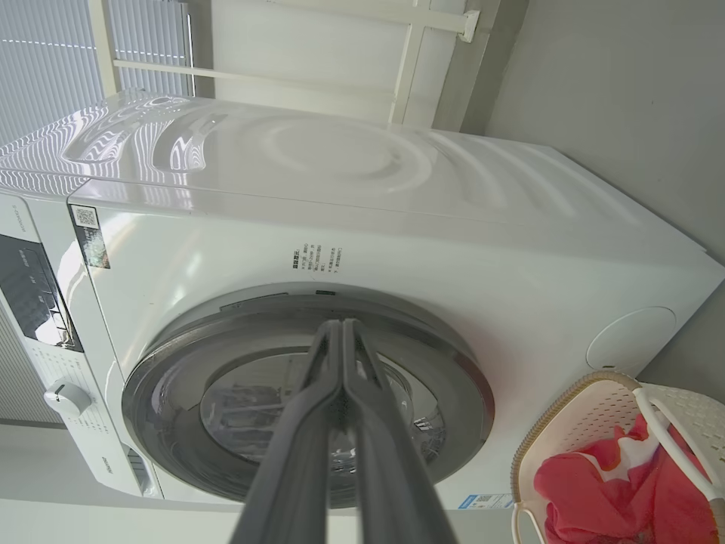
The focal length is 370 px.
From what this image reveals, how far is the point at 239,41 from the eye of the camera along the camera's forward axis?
1.061 m

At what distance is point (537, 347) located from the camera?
46.1 centimetres

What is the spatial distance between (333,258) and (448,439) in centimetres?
32.2

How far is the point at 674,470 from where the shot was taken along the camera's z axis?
1.235 ft

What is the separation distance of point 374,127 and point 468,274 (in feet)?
1.247

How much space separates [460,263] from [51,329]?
484 millimetres

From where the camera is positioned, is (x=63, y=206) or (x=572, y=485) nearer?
(x=63, y=206)

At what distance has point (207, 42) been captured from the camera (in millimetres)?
1046

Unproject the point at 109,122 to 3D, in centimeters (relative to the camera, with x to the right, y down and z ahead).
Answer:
(-35.7, -21.2, 48.6)

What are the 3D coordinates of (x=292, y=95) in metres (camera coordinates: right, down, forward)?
(-0.222, -0.558, 1.148)

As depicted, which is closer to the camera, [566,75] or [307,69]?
[566,75]

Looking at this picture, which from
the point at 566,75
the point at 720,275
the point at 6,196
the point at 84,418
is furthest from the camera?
the point at 566,75

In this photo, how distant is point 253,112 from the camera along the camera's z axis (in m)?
0.624

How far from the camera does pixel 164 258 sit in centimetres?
36.0

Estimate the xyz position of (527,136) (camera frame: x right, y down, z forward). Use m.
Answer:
(0.375, -0.310, 0.875)

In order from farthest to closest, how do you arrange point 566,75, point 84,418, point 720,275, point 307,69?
1. point 307,69
2. point 566,75
3. point 84,418
4. point 720,275

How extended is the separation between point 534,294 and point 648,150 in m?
0.352

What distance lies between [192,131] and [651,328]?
0.642 metres

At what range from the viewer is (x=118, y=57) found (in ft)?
3.329

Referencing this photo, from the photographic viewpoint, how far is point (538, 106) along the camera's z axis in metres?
0.853

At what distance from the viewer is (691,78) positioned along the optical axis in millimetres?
509

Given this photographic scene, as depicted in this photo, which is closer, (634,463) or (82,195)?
(82,195)

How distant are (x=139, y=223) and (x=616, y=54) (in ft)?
2.554
